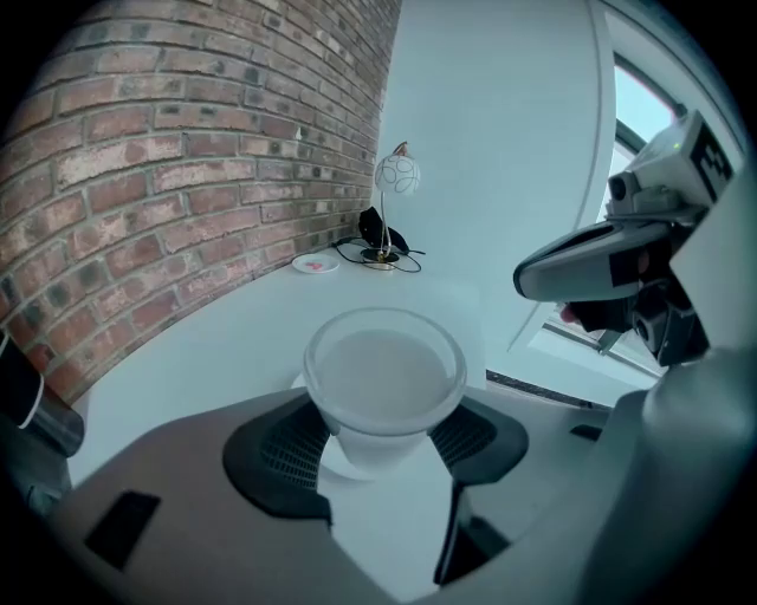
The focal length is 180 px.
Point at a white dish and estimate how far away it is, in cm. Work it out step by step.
Pixel: (309, 264)
Edge pixels: (292, 264), (338, 264)
Size in pixels = 338 - 292 = 46 px
Real size: about 14.8 cm
Distance from the camera = focal length * real size / size in pixels = 180 * 14.8 / 46 = 57.9 cm
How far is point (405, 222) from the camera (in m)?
0.856
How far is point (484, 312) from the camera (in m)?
0.910
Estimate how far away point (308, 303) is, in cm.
39.5
